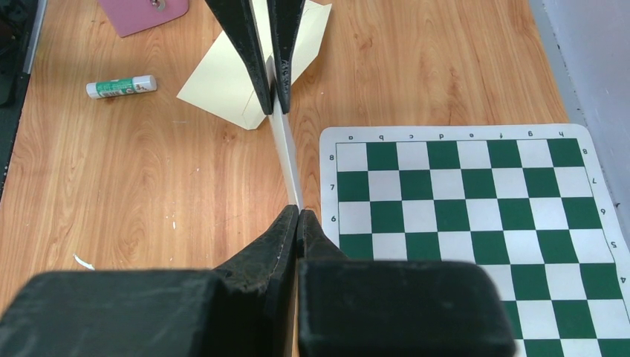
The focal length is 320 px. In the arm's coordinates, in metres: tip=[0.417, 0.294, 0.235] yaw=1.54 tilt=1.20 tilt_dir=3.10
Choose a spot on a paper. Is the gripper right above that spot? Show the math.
Paper: pixel (217, 89)
Spot straight below the gripper: (300, 255)
Offset right in the picture ≈ -0.113 m
Offset up in the picture ≈ 0.214 m
Picture right, in the arm's axes = (cos(yaw), sin(yaw)) = (cos(1.54), sin(1.54)) = (0.031, 1.000)
Picture up, in the arm's axes = (-sin(yaw), cos(yaw)) = (-1.000, 0.031)
Move = offset right · picture right + offset up · picture up = -0.113 · (0.031, 1.000) + 0.214 · (-1.000, 0.031) = (-0.218, -0.106) m
New position = tip + move = (0.417, 0.294) + (-0.218, -0.106) = (0.199, 0.188) m
Distance to move = √((-0.218)² + (-0.106)²) = 0.242 m
Lined up (within 0.02 m)? 0.242 ≥ 0.02, so no
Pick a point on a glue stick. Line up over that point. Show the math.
Glue stick: pixel (138, 85)
Spot straight below the gripper: (300, 255)
Offset right in the picture ≈ -0.210 m
Offset up in the picture ≈ 0.210 m
Picture right, in the arm's axes = (cos(yaw), sin(yaw)) = (cos(1.54), sin(1.54)) = (0.031, 1.000)
Picture up, in the arm's axes = (-sin(yaw), cos(yaw)) = (-1.000, 0.031)
Move = offset right · picture right + offset up · picture up = -0.210 · (0.031, 1.000) + 0.210 · (-1.000, 0.031) = (-0.217, -0.203) m
New position = tip + move = (0.417, 0.294) + (-0.217, -0.203) = (0.200, 0.091) m
Distance to move = √((-0.217)² + (-0.203)²) = 0.297 m
Lined up to begin with (within 0.02 m)? 0.297 ≥ 0.02, so no
